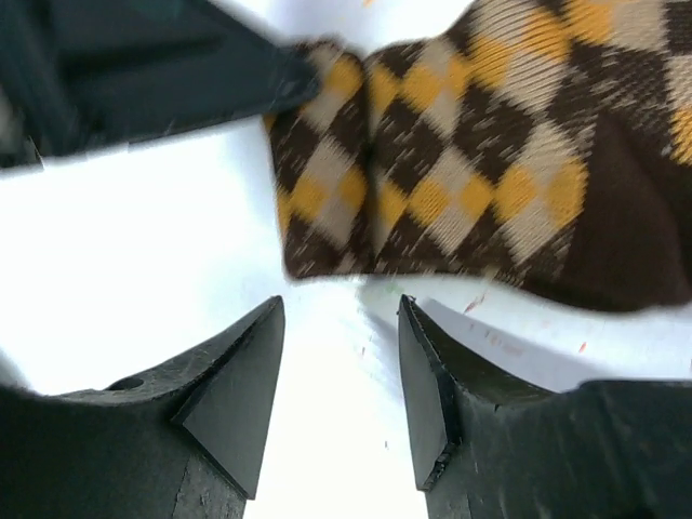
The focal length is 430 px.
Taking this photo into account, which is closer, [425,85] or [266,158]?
[425,85]

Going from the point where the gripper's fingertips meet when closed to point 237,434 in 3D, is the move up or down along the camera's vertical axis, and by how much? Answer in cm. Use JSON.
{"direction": "down", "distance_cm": 2.1}

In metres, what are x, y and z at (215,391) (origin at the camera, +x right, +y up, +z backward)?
(-0.026, -0.025, -0.080)

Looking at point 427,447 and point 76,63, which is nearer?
point 427,447

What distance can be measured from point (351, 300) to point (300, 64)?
0.290ft

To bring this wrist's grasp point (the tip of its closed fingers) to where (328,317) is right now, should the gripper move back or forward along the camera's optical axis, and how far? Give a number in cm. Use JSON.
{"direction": "forward", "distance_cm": 2.7}

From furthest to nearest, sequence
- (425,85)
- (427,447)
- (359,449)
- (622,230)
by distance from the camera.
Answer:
(359,449) → (425,85) → (622,230) → (427,447)

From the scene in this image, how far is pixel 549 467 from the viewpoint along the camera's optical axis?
40 mm

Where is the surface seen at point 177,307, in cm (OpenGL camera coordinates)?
(-9.4, -2.7, -22.5)

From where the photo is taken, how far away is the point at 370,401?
0.557 ft

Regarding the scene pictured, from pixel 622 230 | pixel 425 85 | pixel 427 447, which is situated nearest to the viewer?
pixel 427 447

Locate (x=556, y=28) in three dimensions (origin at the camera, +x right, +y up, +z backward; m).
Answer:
(0.053, 0.061, -0.112)

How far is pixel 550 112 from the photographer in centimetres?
11.3

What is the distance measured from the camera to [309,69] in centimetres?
14.5

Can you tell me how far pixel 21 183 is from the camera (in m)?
0.305

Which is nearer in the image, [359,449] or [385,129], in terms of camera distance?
[385,129]

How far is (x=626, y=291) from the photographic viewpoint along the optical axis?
0.113 meters

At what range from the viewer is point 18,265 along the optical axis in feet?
1.044

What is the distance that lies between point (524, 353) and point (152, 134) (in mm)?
132

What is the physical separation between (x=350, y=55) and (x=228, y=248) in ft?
0.343

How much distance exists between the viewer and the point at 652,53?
10.5cm

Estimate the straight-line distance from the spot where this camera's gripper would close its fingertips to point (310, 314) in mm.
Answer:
35

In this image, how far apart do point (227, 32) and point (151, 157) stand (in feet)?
0.393

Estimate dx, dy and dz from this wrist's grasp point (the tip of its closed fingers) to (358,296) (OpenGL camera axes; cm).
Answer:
(0.7, 0.3, -1.9)

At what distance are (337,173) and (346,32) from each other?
5.7 cm

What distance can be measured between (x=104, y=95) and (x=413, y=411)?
0.119 meters

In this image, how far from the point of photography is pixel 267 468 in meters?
0.202
